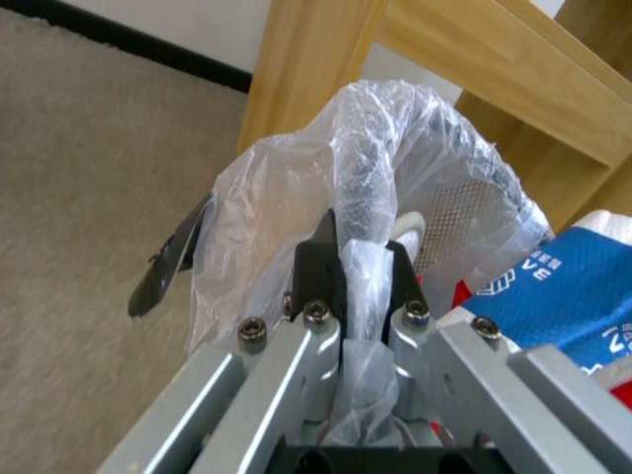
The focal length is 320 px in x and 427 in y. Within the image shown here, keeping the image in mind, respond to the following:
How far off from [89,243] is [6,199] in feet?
0.440

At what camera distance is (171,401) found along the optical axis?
7.0cm

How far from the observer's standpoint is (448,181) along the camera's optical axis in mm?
191

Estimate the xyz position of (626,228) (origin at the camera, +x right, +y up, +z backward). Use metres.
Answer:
(0.169, 0.004, -0.172)

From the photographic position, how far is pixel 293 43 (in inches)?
19.45

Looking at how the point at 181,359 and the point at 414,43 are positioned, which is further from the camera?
the point at 181,359

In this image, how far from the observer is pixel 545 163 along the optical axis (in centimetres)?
67.2

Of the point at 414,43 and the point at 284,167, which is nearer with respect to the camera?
the point at 284,167

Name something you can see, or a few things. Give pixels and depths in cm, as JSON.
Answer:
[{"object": "crinkled plastic liner", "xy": [369, 164], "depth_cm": 11.3}]

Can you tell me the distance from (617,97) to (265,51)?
23.18 inches

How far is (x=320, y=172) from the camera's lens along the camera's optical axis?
0.142m

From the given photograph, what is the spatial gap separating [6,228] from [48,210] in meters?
0.055

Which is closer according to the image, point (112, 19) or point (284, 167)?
point (284, 167)

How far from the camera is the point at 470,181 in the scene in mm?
192

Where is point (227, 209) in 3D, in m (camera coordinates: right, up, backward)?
(-0.046, 0.011, -0.164)

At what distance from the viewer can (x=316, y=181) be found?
143 mm

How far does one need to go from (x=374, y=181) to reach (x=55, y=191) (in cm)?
63.5

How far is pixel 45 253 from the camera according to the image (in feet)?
1.560
